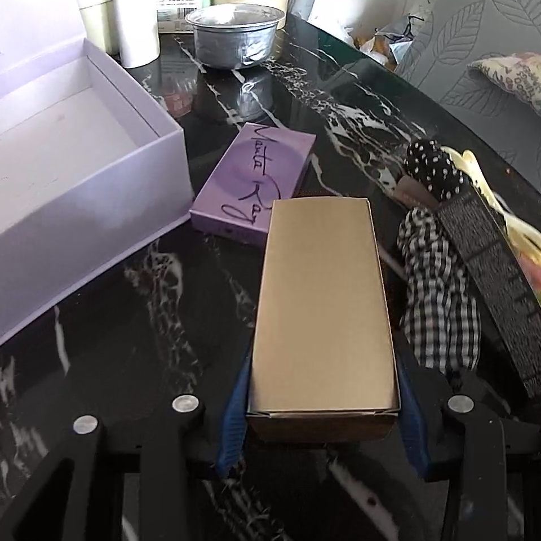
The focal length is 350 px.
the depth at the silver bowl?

Roughly 25.8 cm.

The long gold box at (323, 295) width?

Roughly 3.9 cm.

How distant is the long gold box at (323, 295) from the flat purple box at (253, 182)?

Roughly 10.6 cm.

